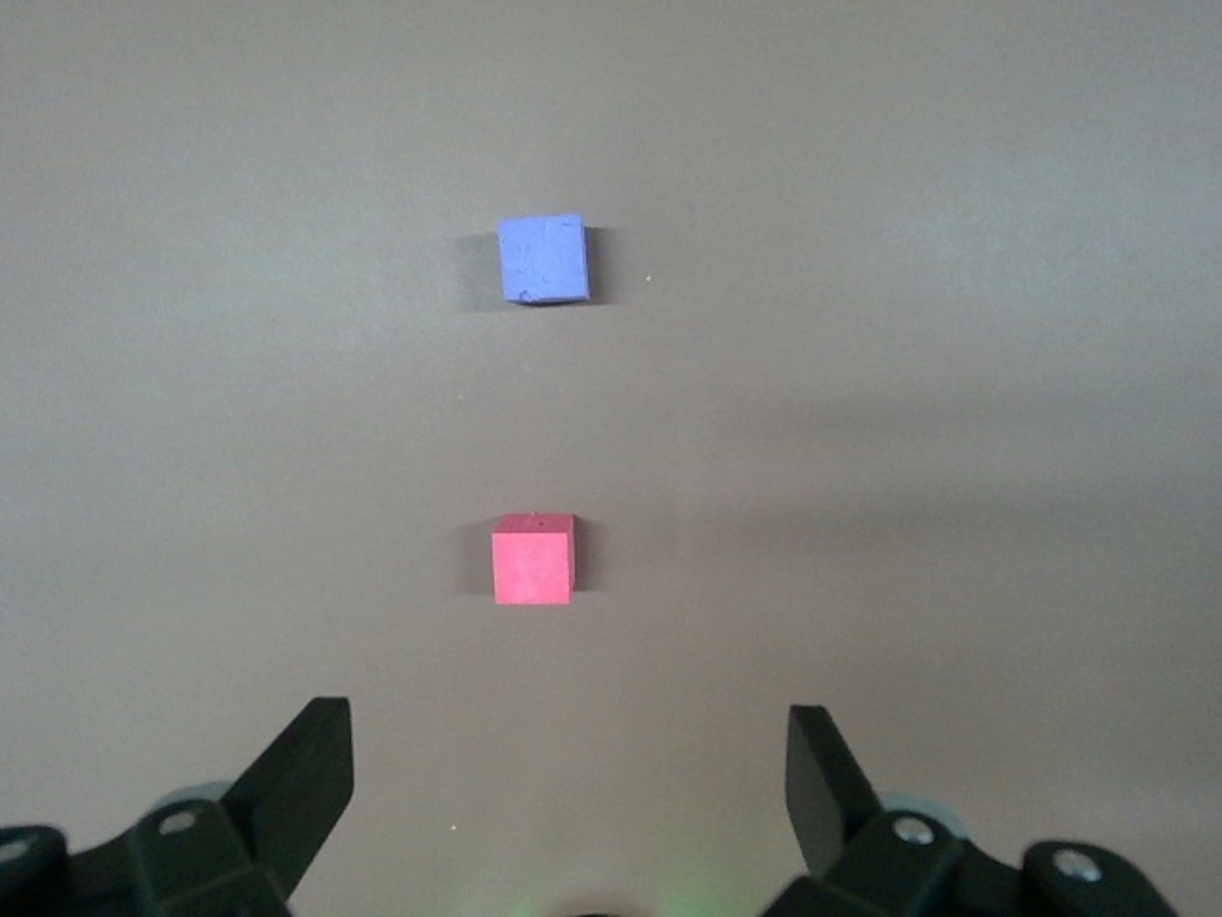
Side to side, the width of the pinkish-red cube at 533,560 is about three inches.
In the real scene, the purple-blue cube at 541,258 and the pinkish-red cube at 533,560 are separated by nine inches, point to point.
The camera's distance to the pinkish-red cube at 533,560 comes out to twenty-three inches.
